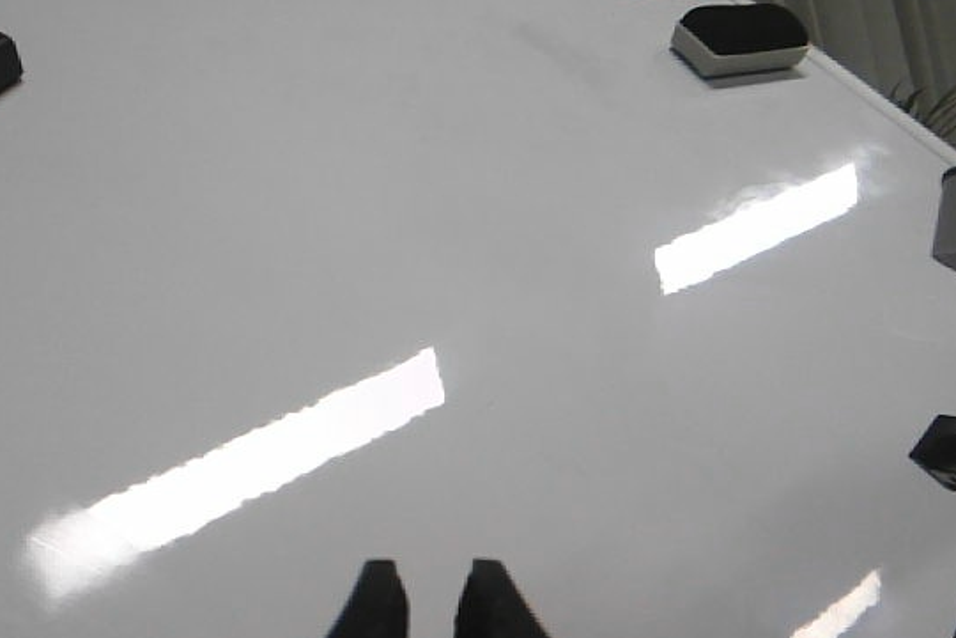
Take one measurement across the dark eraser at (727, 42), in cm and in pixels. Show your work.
True size ≈ 11.0 cm
Edge pixels: (671, 42), (809, 42)
Size in pixels = 809 - 671 = 138 px
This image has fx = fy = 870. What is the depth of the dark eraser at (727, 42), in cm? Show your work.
Distance = focal length · true size / size in pixels = 870 · 11.0 / 138 = 69.3 cm
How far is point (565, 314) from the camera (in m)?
0.487
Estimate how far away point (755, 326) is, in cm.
50.7
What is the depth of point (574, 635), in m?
0.362
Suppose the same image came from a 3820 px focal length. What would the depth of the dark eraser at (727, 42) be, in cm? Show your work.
Distance = focal length · true size / size in pixels = 3820 · 11.0 / 138 = 304.5 cm
